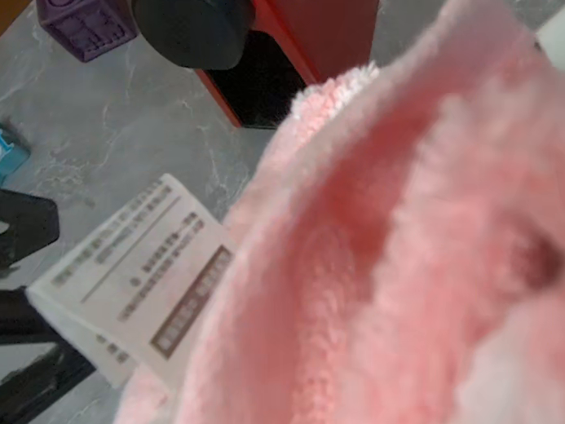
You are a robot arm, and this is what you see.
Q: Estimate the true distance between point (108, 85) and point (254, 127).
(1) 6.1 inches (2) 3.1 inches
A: 1
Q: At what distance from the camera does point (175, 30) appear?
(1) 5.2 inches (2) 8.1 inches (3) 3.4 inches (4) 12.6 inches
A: 4
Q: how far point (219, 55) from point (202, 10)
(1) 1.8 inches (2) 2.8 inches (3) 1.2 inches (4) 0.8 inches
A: 3
